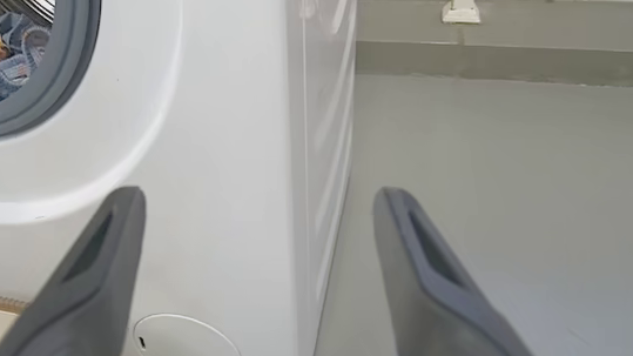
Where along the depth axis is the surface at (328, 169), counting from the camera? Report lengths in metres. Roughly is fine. The depth is 0.59 metres.
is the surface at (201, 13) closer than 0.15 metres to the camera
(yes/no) No
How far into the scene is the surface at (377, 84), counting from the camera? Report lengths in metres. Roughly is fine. Roughly 1.14 metres from the viewpoint.
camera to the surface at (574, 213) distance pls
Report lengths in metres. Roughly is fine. I'd say 0.84 metres.
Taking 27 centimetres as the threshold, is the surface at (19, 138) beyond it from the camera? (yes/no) Yes
